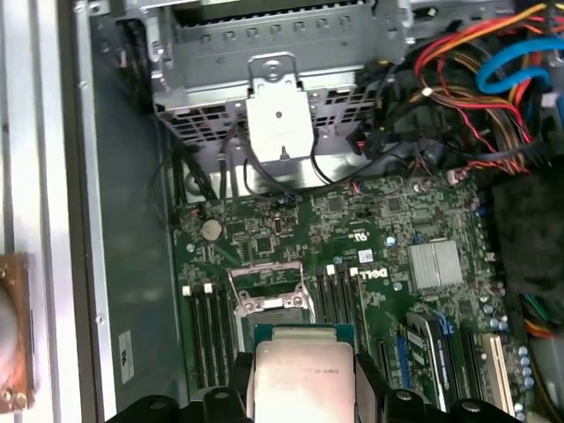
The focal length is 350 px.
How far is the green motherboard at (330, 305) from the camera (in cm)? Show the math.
True size ≈ 30.6 cm
Opposite edges: (180, 319), (503, 290)
Size in pixels = √((503 - 180)² + (319 - 290)²) = 324 px
Depth = focal length · true size / size in pixels = 350 · 30.6 / 324 = 33.1 cm
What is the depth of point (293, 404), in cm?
14.3
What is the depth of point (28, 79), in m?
0.390
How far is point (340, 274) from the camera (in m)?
0.324
